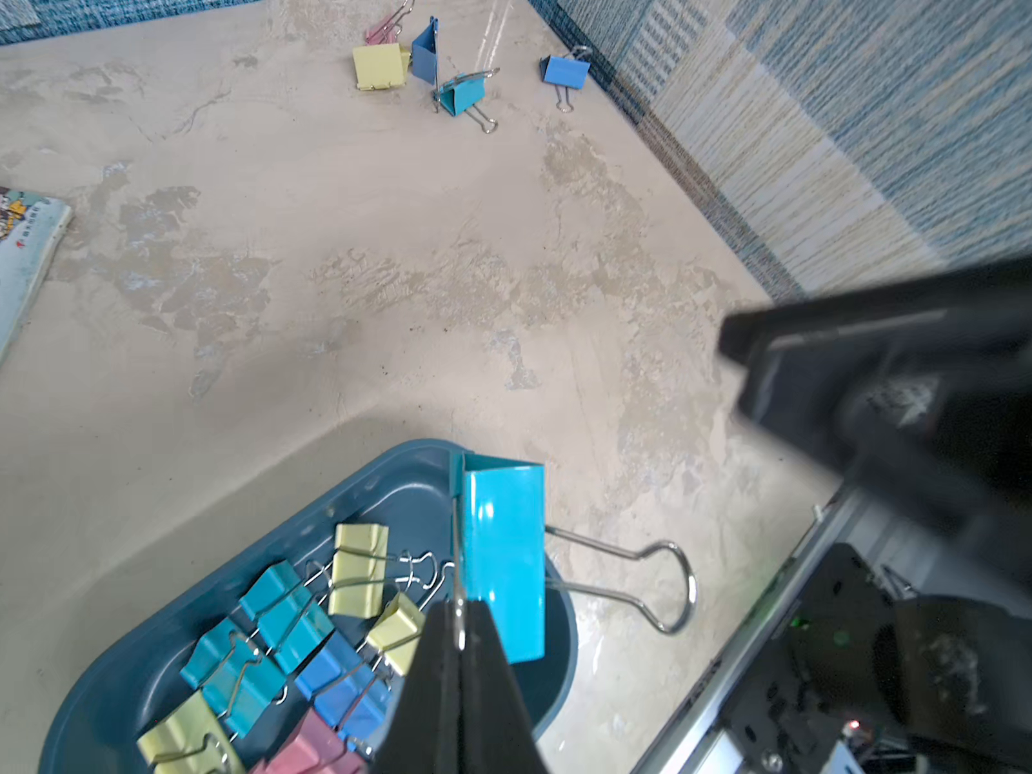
The actual length of the blue clip near [239, 678] is close to 5 centimeters.
Given the teal binder clip near [458, 95] and the blue clip near [239, 678], the farther one from the lens is the teal binder clip.
The yellow clip near [188, 745] has a depth from the camera of 22 centimeters.
